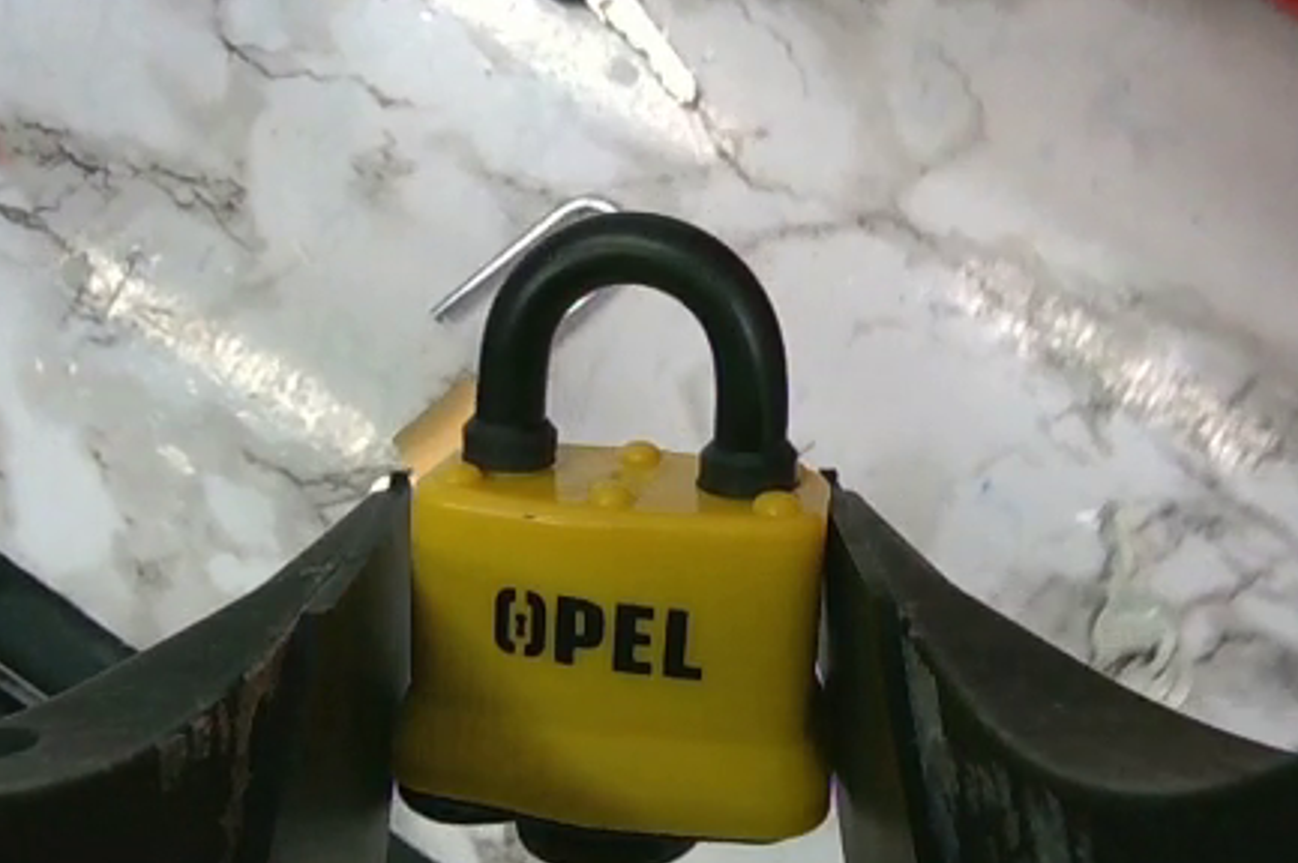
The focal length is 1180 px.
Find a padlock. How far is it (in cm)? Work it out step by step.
Pixel: (616, 597)
Edge pixels: (412, 540), (822, 540)
Size in the image = 822 - 412 = 410 px
Physical size ≈ 4.2 cm
Distance = focal length · physical size / size in the image = 1180 · 4.2 / 410 = 12.1 cm
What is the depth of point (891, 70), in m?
0.284
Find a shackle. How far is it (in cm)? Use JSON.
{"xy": [616, 250], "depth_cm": 12.2}
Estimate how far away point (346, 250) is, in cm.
30.0
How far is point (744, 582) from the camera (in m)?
0.117
